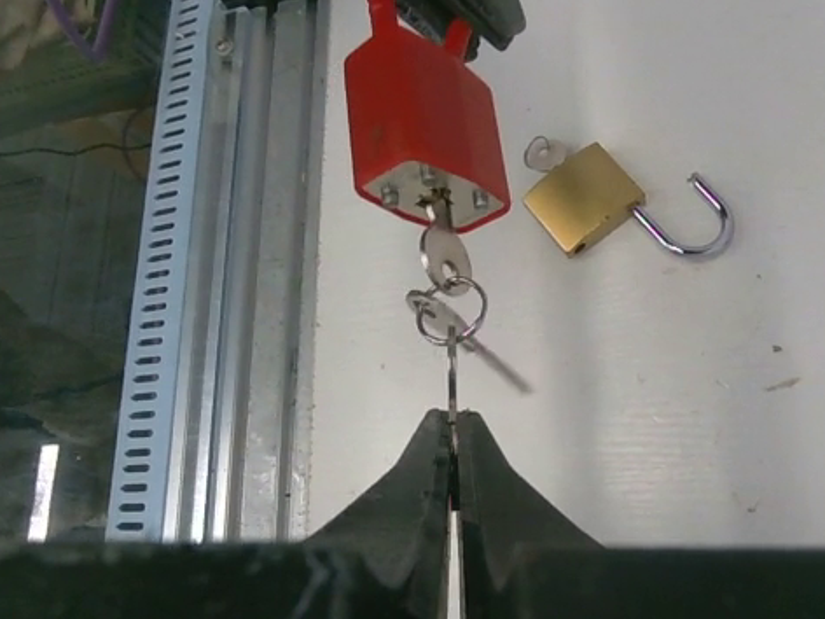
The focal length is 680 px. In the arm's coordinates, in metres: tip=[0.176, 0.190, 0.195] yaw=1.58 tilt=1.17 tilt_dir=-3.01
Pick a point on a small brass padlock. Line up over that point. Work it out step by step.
Small brass padlock: at (586, 194)
Going straight down, the gripper lands at: (570, 486)
Gap right in the picture ≈ 0.016 m
Gap up in the picture ≈ 0.139 m
Picture right, in the arm's axes = (cos(yaw), sin(yaw)) = (cos(1.58), sin(1.58)) = (-0.009, 1.000)
Picture up, in the arm's axes = (-sin(yaw), cos(yaw)) = (-1.000, -0.009)
Move = gap right * picture right + gap up * picture up = 0.016 * (-0.009, 1.000) + 0.139 * (-1.000, -0.009) = (-0.139, 0.015) m
Goal = tip + move = (0.176, 0.190) + (-0.139, 0.015) = (0.037, 0.205) m
Distance to move = sqrt((-0.139)^2 + 0.015^2) = 0.140 m
Lined up before moving (within 0.02 m)? 0.140 >= 0.02, so no
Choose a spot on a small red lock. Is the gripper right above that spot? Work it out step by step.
Small red lock: at (422, 119)
Going straight down, the gripper lands at: (570, 486)
Gap right in the picture ≈ 0.005 m (as if seen from straight overhead; perspective puts the point's pixel left of the landing spot)
Gap up in the picture ≈ 0.052 m
Picture right, in the arm's axes = (cos(yaw), sin(yaw)) = (cos(1.58), sin(1.58)) = (-0.009, 1.000)
Picture up, in the arm's axes = (-sin(yaw), cos(yaw)) = (-1.000, -0.009)
Move = gap right * picture right + gap up * picture up = 0.005 * (-0.009, 1.000) + 0.052 * (-1.000, -0.009) = (-0.052, 0.005) m
Goal = tip + move = (0.176, 0.190) + (-0.052, 0.005) = (0.124, 0.195) m
Distance to move = sqrt((-0.052)^2 + 0.005^2) = 0.052 m
Lined up (within 0.02 m)? 0.052 >= 0.02, so no
